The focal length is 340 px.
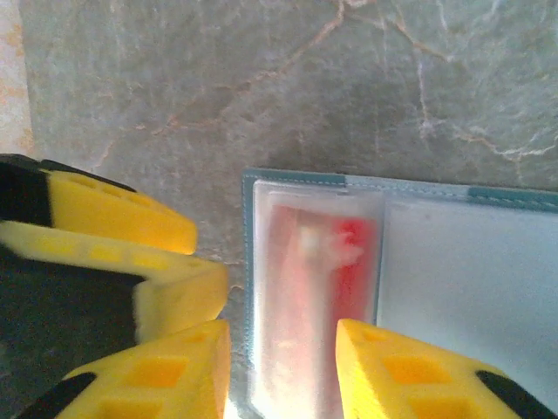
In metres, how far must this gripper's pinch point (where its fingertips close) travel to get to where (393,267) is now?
0.051

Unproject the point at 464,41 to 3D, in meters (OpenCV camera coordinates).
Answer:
(0.052, -0.047, 0.097)

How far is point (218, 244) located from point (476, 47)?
0.487 ft

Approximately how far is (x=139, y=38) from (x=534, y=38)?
214mm

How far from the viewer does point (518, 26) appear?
0.089 metres

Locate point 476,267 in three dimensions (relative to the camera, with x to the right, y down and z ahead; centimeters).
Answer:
(5.9, 1.9, 10.3)

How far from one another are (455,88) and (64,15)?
33.7cm

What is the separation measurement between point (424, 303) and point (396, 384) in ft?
0.207

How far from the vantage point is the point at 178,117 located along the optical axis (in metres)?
0.200

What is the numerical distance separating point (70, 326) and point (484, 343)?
115 millimetres

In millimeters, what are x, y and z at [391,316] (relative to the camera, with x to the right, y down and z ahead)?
(40, 41, 126)

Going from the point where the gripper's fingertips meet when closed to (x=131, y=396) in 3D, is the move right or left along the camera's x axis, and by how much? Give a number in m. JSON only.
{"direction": "left", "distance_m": 0.026}

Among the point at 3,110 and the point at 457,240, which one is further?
the point at 3,110

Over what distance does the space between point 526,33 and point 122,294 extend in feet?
0.392

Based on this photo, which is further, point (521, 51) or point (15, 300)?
point (521, 51)

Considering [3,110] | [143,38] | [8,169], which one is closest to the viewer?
[8,169]

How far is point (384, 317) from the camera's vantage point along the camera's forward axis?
0.420 feet

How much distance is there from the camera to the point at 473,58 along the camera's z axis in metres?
0.096

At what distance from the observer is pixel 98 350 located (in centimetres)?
7.8

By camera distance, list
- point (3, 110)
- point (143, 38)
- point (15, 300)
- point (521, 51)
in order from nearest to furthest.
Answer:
point (15, 300) → point (521, 51) → point (143, 38) → point (3, 110)

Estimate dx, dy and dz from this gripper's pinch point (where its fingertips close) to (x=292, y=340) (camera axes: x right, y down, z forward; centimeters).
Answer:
(0.4, 1.8, 4.0)

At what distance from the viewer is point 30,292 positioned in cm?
6.8

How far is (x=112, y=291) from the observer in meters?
0.076

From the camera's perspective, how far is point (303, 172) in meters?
0.144

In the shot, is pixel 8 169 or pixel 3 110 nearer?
pixel 8 169

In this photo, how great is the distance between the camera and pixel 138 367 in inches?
2.73

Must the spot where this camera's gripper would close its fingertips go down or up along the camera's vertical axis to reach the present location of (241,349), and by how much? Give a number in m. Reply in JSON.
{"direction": "down", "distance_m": 0.046}
